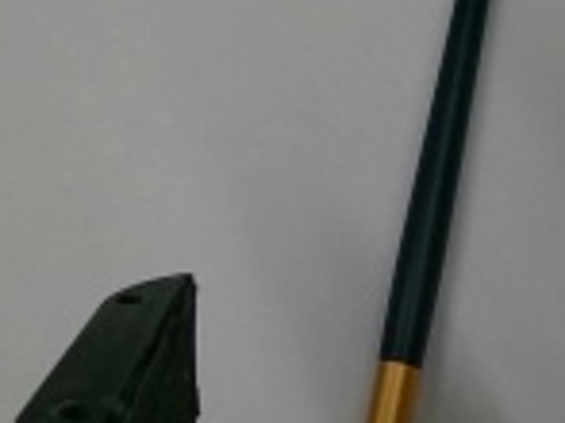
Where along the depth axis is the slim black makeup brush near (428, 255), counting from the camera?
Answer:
Depth: 14.9 centimetres.
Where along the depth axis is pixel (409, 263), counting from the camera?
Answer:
Depth: 14.9 centimetres.
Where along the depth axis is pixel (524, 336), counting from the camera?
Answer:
Depth: 14.4 centimetres.
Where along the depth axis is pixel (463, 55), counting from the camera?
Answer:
Depth: 16.1 centimetres.
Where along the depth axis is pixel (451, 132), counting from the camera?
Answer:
Depth: 15.6 centimetres.
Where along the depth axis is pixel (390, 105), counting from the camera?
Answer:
Depth: 16.3 centimetres.
